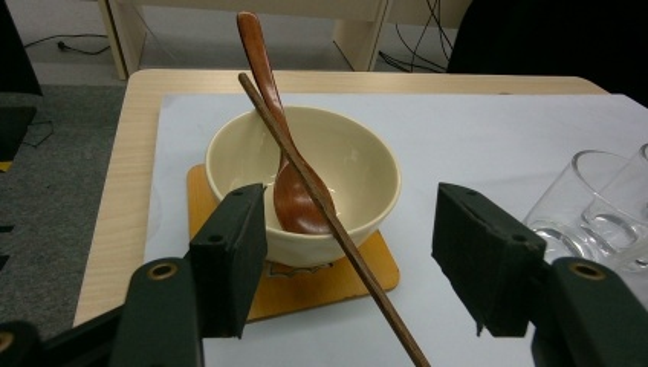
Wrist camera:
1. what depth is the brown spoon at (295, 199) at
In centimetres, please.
Approximately 22.2 centimetres
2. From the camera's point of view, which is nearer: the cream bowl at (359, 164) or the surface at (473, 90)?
The cream bowl at (359, 164)
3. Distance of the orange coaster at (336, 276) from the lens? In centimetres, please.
Approximately 22.8 centimetres
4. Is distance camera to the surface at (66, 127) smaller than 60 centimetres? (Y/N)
N
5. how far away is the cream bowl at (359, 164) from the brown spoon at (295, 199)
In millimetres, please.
Approximately 59 millimetres
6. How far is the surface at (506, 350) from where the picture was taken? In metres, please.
Approximately 0.212 metres
